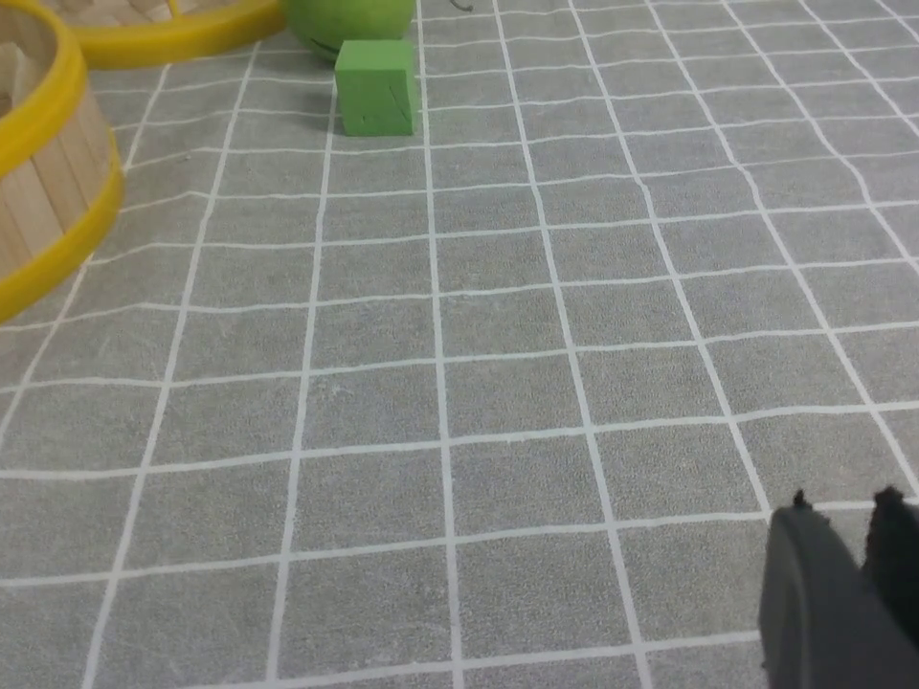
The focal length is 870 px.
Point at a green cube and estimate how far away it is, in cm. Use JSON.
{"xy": [374, 65], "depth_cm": 41.7}
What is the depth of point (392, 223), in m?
0.38
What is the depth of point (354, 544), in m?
0.26
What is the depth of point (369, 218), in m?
0.38
